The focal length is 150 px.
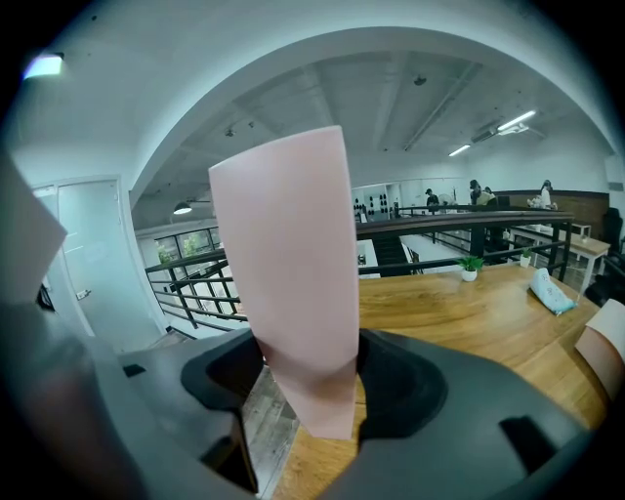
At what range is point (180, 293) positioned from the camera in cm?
137.2

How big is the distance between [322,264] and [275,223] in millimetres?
26

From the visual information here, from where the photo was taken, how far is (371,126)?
3331mm

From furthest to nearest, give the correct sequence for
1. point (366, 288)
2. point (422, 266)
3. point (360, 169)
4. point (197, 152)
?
point (360, 169) > point (197, 152) > point (422, 266) > point (366, 288)

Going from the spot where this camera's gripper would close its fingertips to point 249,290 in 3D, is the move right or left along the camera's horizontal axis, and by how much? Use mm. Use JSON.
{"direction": "left", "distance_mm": 24}

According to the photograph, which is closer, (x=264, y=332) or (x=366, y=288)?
(x=264, y=332)

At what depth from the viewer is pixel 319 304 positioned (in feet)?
0.216

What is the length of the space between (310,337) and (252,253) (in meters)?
0.051

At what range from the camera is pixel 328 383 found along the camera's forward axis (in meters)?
0.078

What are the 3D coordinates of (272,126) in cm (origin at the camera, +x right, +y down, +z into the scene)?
(-93.4, -312.5, 278.8)

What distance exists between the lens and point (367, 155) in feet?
16.528

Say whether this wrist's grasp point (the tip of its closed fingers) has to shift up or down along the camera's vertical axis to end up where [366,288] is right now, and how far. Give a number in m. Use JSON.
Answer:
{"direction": "down", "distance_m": 0.066}

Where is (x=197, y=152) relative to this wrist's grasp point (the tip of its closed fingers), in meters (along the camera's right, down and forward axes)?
(-2.742, -2.568, 2.475)

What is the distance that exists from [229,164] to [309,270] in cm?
6.2

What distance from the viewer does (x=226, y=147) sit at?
115.44 inches

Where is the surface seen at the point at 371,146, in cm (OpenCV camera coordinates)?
(226.7, -421.4, 465.1)

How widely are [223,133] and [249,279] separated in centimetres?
405.6

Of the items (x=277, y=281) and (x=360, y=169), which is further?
(x=360, y=169)

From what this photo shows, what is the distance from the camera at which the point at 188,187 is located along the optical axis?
3904mm

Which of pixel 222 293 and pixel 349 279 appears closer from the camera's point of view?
pixel 349 279

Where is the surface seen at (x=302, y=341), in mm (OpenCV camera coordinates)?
(-5, 44, 72)

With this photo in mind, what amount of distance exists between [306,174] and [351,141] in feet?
19.204

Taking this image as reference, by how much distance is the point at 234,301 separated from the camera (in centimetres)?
107.8

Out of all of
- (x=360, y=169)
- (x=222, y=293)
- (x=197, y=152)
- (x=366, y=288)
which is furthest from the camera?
(x=222, y=293)

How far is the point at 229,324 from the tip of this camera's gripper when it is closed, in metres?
1.656

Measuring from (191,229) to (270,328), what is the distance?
21.924 ft

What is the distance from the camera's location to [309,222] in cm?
5.9
